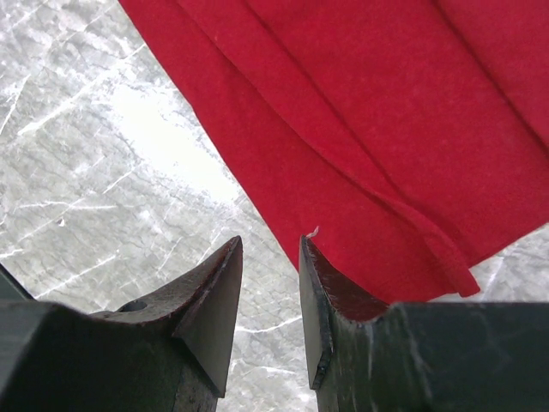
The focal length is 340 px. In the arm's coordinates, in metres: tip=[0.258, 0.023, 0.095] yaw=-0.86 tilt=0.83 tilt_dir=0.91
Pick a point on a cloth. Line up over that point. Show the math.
Cloth: pixel (376, 122)
Going straight down, the gripper lands at: (300, 222)
Offset right in the picture: about 0.050 m
Offset up in the picture: about 0.065 m
Picture right, in the arm's axes = (cos(yaw), sin(yaw)) = (cos(-0.86), sin(-0.86)) = (0.652, -0.758)
Picture up, in the arm's axes = (-sin(yaw), cos(yaw)) = (0.758, 0.652)
Move = offset right * picture right + offset up * picture up = 0.050 * (0.652, -0.758) + 0.065 * (0.758, 0.652) = (0.082, 0.004) m
Target = tip + move = (0.258, 0.023) + (0.082, 0.004) = (0.340, 0.027) m
Length of the move = sqrt(0.082^2 + 0.004^2) = 0.082 m
Lined up already (within 0.02 m)? 0.082 >= 0.02, so no
